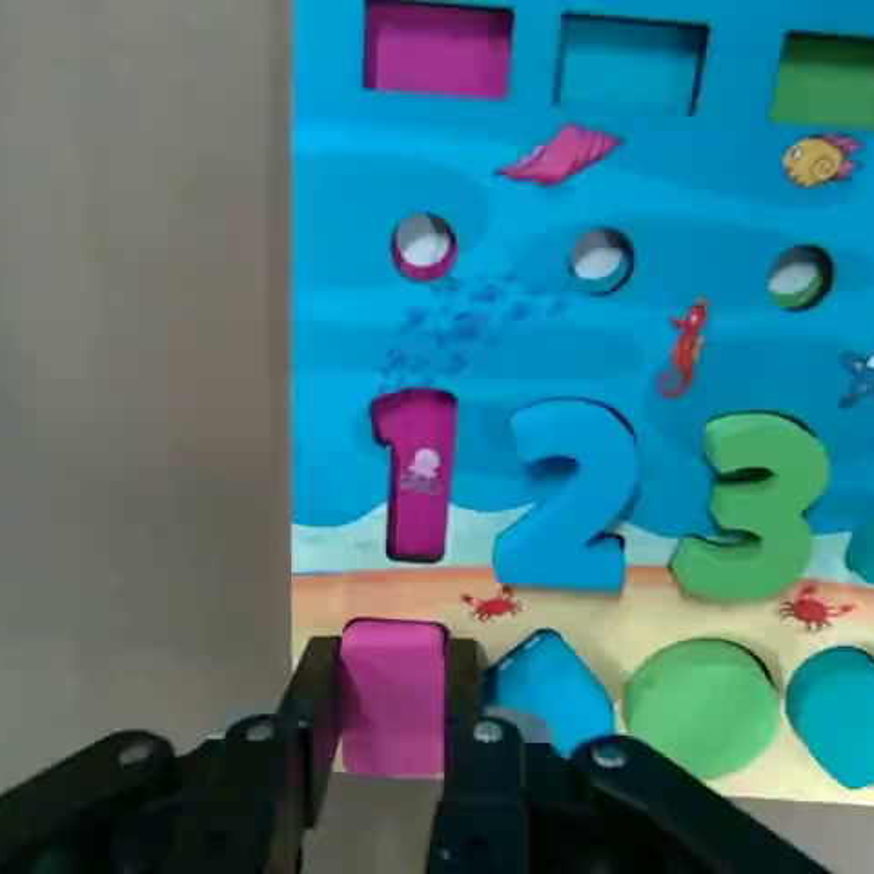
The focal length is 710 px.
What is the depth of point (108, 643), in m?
0.166
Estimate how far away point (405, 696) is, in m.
0.145
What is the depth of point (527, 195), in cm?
11.8
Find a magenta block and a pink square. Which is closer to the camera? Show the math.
Magenta block: at (390, 660), depth ≈ 14.3 cm
Pink square: at (423, 46), depth ≈ 11.1 cm
Comparison: 11.1 < 14.3
Closer to the camera: pink square
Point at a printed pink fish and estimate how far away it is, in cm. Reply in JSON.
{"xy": [578, 146], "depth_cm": 11.5}
